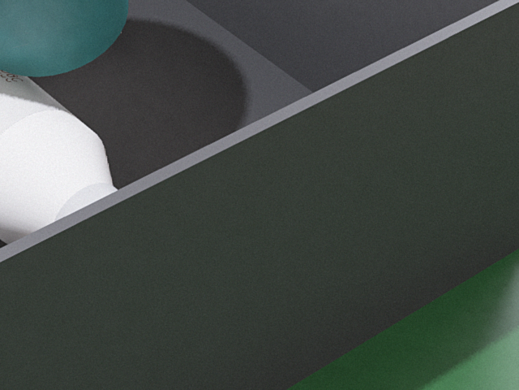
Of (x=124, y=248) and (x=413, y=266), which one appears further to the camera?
(x=413, y=266)

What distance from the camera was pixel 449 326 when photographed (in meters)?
0.62

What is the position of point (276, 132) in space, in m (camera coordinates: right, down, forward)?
(0.005, -0.018, 0.513)

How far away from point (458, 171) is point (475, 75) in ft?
0.13

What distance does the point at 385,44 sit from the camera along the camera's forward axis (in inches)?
26.23

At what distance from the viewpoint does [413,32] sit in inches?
25.60

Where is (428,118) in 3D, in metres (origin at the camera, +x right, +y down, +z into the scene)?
(0.054, -0.025, 0.564)

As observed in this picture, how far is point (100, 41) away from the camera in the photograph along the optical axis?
2.066ft

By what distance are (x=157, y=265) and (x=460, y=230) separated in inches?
5.81

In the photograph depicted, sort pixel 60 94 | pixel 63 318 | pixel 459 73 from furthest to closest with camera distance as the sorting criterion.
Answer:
1. pixel 60 94
2. pixel 459 73
3. pixel 63 318

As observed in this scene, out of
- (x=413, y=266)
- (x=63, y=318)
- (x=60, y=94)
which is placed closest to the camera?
(x=63, y=318)

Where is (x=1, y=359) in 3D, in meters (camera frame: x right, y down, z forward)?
(-0.071, 0.045, 0.483)

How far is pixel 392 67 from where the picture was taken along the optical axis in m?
0.54

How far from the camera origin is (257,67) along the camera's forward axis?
2.389ft

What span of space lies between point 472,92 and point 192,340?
12.4cm

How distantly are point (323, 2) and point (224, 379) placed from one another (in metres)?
0.18

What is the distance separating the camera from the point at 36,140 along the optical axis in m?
0.61

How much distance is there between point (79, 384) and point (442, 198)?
0.15 metres

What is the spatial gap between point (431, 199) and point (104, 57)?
0.632ft

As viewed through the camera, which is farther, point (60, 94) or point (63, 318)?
point (60, 94)

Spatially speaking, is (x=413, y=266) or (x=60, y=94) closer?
(x=413, y=266)

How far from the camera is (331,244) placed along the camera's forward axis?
0.56 metres

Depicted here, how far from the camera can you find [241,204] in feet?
1.71
